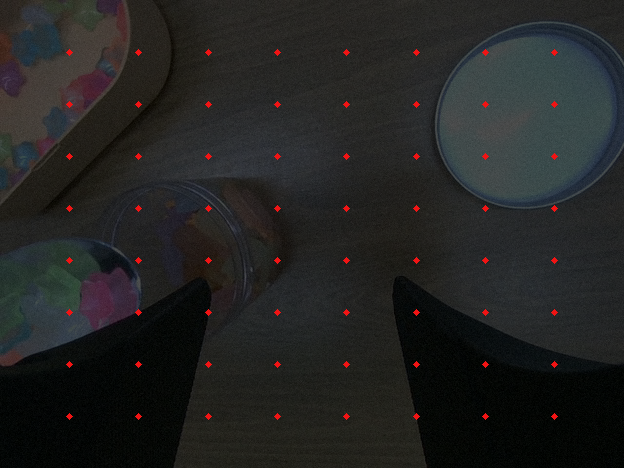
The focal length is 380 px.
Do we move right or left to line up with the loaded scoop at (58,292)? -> Left.
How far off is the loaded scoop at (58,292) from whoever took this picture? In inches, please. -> 6.4 in.
